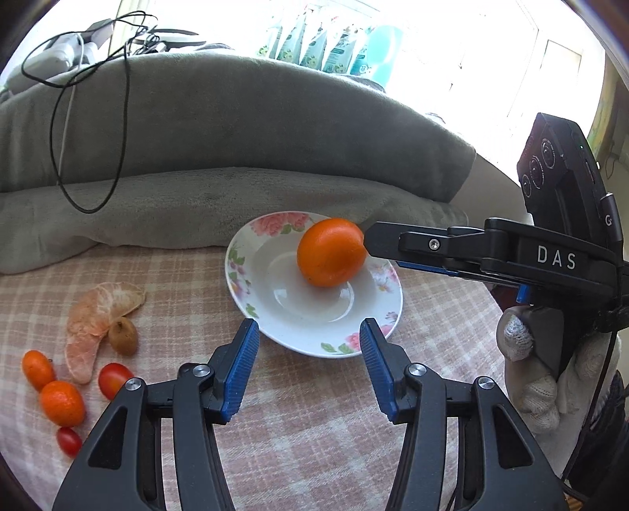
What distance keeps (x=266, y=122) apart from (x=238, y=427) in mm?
278

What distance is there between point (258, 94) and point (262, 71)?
0.98 inches

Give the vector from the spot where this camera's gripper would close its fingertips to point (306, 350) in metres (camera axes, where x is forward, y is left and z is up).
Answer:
(0.037, 0.002, -0.030)

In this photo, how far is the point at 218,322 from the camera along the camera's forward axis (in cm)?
19.7

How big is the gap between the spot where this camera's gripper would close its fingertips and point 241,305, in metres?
0.07

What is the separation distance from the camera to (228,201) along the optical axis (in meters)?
0.23

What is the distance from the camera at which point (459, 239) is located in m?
0.08

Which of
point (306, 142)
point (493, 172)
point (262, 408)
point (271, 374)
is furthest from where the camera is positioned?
point (493, 172)

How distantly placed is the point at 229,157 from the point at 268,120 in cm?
5.8

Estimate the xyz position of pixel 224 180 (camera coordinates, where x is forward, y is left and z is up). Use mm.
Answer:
(230, 89, 84)

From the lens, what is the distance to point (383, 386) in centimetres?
7.6

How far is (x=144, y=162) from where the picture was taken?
196 millimetres

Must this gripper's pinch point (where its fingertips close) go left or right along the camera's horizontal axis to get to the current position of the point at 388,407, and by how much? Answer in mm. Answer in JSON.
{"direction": "right", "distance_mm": 27}

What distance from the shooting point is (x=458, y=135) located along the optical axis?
313mm

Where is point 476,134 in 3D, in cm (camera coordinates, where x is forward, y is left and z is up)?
(120.0, -114.2, 87.2)

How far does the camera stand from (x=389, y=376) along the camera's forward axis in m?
0.07

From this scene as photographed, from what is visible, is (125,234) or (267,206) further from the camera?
(267,206)

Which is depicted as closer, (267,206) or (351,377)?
(351,377)

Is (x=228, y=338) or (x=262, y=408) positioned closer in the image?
(x=262, y=408)

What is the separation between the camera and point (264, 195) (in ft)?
0.84

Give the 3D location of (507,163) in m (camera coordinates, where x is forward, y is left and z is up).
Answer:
(1.389, -1.639, 0.819)

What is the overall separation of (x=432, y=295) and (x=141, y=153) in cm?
39.9

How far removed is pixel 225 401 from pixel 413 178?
0.38 meters

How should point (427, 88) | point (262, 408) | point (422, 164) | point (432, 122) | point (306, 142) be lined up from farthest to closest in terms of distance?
point (427, 88) → point (422, 164) → point (432, 122) → point (306, 142) → point (262, 408)

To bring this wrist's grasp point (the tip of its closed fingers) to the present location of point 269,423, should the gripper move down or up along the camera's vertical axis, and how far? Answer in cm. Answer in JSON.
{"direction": "down", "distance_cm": 8.5}

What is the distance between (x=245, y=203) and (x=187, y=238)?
0.07 m

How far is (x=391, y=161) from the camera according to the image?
30.7 centimetres
